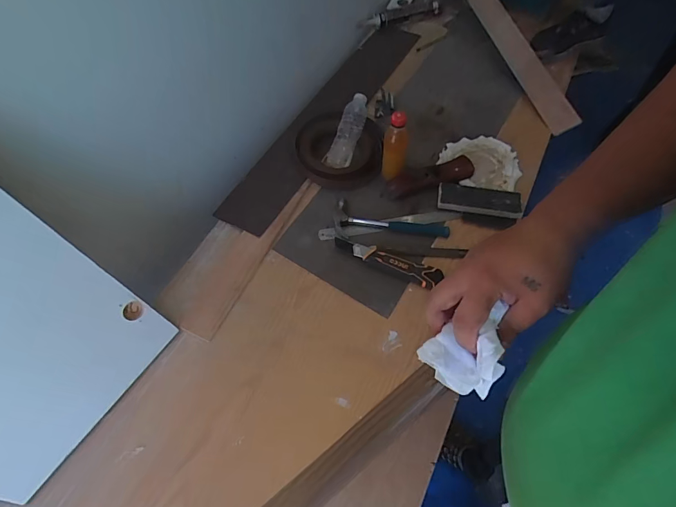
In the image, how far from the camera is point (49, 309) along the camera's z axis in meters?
0.60

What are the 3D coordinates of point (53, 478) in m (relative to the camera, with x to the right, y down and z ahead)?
(-0.465, 0.367, 0.624)

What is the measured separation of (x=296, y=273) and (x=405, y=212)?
27.7cm

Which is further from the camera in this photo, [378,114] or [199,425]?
[378,114]

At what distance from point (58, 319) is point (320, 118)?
0.69 m

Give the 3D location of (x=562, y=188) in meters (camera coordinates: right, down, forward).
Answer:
(0.206, -0.059, 0.351)

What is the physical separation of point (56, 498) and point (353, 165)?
0.83m

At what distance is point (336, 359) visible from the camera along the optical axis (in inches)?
27.64

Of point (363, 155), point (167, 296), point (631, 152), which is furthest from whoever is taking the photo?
point (363, 155)

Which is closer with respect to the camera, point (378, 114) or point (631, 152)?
point (631, 152)

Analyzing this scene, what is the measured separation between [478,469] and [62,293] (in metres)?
1.04

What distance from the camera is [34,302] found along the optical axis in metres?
0.58

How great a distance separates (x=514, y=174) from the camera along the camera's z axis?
88.7 cm

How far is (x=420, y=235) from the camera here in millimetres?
815

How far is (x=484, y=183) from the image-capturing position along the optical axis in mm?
857

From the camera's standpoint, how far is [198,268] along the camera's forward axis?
0.81 metres

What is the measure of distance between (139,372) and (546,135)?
3.422 feet

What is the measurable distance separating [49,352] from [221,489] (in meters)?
0.35

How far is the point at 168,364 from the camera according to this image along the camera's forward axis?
2.329 feet

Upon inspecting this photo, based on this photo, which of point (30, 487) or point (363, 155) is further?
point (363, 155)

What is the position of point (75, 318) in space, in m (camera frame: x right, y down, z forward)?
(-0.427, 0.105, 0.622)

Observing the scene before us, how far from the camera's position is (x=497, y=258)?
0.32 meters

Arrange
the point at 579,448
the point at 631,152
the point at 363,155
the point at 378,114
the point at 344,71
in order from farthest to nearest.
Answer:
1. the point at 344,71
2. the point at 378,114
3. the point at 363,155
4. the point at 631,152
5. the point at 579,448
